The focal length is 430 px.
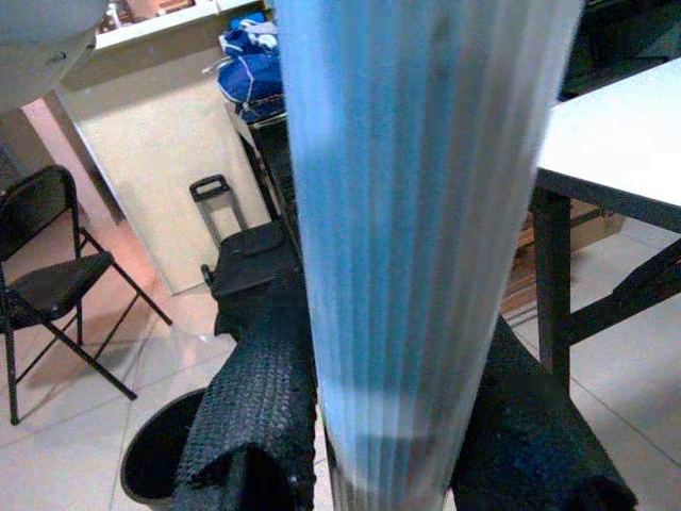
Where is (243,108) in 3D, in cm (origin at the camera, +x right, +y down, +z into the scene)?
(-27.7, -40.8, 121.9)

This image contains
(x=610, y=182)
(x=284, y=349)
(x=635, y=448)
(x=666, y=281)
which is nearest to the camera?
(x=284, y=349)

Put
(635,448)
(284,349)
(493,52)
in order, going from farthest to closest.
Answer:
(635,448), (284,349), (493,52)

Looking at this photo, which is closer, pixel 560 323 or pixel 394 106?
pixel 394 106

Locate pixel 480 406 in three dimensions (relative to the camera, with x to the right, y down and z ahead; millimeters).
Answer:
(21, 24, 64)

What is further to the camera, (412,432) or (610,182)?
(610,182)

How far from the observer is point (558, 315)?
482 millimetres

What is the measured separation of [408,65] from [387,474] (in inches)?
2.27

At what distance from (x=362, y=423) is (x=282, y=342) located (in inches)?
0.67

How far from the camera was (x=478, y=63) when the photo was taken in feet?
0.144

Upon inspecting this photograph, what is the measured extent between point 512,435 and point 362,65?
0.169 ft

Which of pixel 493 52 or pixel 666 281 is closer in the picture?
pixel 493 52

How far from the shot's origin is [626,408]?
845 mm

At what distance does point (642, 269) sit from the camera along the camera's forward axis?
1.517 feet

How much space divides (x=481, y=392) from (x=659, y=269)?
1.668ft

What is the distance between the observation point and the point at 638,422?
818 mm

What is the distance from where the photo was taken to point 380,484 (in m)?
0.067

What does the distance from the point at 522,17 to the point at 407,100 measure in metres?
0.014

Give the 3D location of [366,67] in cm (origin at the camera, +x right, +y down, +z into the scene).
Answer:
(0.3, -1.9, 4.5)

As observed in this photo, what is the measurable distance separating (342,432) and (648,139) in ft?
1.205

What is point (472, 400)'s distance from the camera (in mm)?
62

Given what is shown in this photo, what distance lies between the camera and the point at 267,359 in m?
0.064

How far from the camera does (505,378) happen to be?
6.4 centimetres
